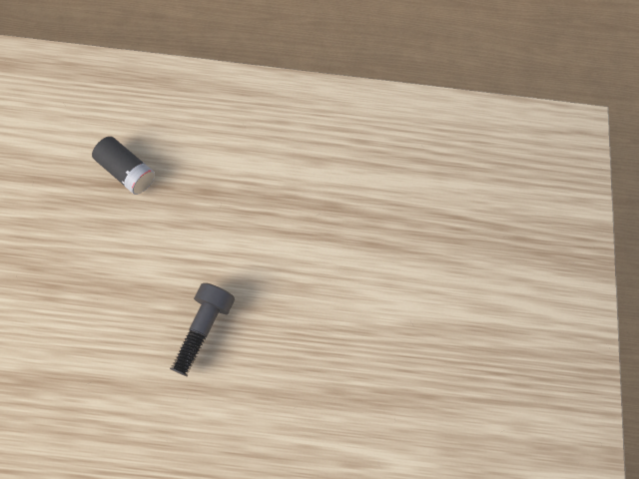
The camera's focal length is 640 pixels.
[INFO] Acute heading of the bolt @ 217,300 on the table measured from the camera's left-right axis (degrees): 67
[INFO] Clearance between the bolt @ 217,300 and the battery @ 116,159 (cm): 10
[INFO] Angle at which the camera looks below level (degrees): 71
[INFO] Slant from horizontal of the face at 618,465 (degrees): 2
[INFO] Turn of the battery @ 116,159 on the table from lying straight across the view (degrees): 41
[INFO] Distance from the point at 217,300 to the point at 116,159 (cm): 15
